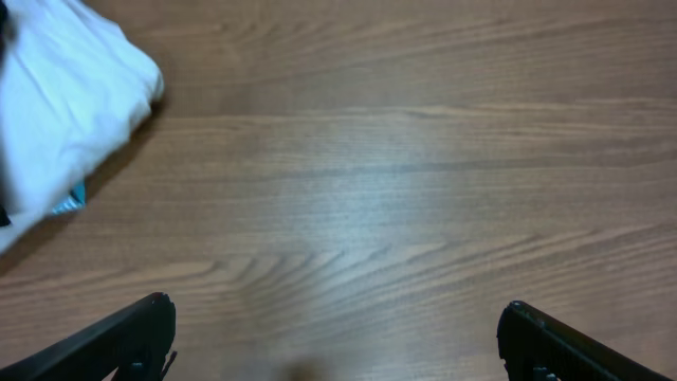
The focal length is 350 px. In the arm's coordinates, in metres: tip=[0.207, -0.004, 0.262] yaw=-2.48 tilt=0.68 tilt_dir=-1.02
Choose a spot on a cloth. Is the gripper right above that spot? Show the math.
Cloth: at (80, 80)
Where the gripper would land: (313, 280)
Error right in the image ~ -0.207 m
Error up in the image ~ 0.167 m
Image right, in the arm's axes = (cos(yaw), sin(yaw)) = (cos(-2.48), sin(-2.48)) = (-0.789, -0.614)
Image up, in the arm's axes = (-sin(yaw), cos(yaw)) = (0.614, -0.789)
Move = error right * image right + error up * image up = -0.207 * (-0.789, -0.614) + 0.167 * (0.614, -0.789) = (0.266, -0.005) m
Target = tip + move = (0.207, -0.004) + (0.266, -0.005) = (0.473, -0.009) m
Distance to move = sqrt(0.266**2 + (-0.005)**2) = 0.266 m
Lined up (within 0.02 m)? 0.266 >= 0.02, so no
